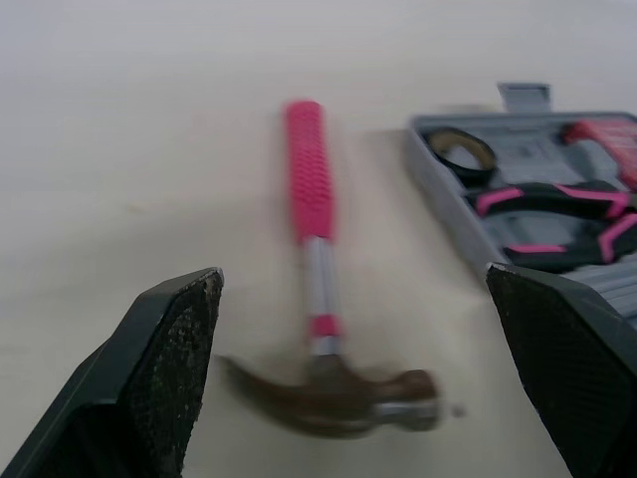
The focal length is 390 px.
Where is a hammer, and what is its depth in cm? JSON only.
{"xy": [336, 403], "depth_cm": 12.6}
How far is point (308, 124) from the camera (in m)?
0.218
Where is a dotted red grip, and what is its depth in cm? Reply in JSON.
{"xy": [311, 183], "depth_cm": 19.0}
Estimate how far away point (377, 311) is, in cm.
15.9
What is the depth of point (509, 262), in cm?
17.0
